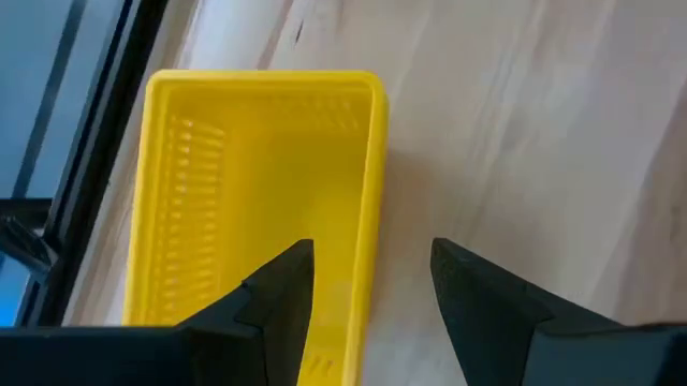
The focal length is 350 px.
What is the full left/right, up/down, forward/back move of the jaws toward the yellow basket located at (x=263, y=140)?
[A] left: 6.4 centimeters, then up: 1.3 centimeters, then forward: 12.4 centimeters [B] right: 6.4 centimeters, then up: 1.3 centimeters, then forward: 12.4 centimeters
A
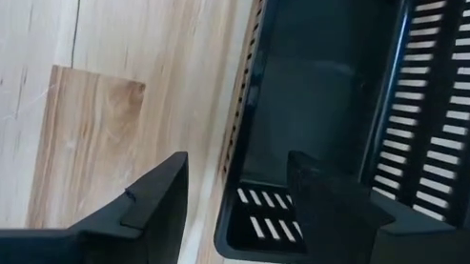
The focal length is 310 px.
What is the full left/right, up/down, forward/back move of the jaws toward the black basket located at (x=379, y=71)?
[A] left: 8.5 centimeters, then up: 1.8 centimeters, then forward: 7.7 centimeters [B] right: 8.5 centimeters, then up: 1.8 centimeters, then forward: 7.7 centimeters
B
